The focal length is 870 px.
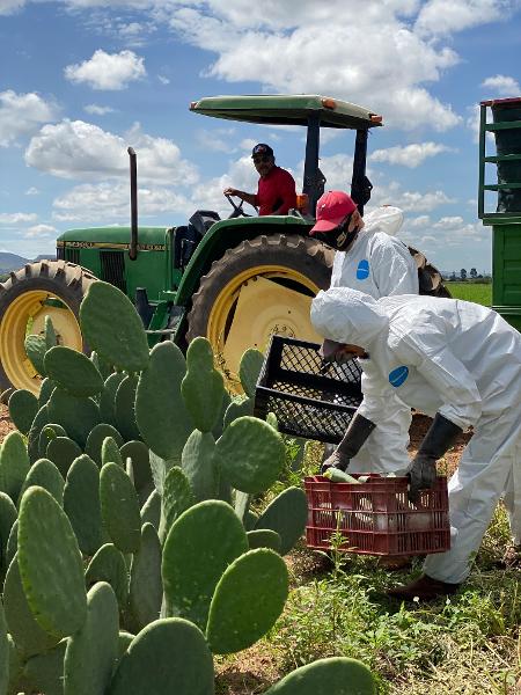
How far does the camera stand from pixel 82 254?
8.36 m

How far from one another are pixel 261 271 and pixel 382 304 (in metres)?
2.42

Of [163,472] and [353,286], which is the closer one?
[163,472]

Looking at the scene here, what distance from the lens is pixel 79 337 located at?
720cm

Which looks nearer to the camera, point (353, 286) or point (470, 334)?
point (470, 334)

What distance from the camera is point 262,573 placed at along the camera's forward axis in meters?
1.63

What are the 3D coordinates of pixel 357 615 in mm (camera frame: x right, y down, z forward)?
(304, 843, 2721)

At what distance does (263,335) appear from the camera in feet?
18.9

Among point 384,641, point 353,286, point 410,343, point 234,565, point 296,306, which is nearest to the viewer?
point 234,565

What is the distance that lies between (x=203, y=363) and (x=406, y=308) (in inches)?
38.2

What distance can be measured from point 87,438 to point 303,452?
56.0 inches

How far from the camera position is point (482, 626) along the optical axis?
9.14 feet

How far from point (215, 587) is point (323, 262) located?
12.3 feet

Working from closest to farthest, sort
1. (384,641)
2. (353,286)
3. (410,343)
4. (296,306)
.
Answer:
(384,641) < (410,343) < (353,286) < (296,306)

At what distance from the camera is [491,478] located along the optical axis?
3160mm

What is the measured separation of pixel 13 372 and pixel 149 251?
5.25 feet

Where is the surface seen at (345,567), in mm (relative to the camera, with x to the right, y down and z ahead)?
(337, 868, 3424)

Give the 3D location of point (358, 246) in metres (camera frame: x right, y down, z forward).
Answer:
(0.48, -0.49, 4.21)

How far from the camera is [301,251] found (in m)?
5.36

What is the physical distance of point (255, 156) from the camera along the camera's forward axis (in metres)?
5.93

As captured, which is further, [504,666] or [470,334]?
[470,334]

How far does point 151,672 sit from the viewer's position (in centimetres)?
160

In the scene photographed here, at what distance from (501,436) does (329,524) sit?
0.71 meters
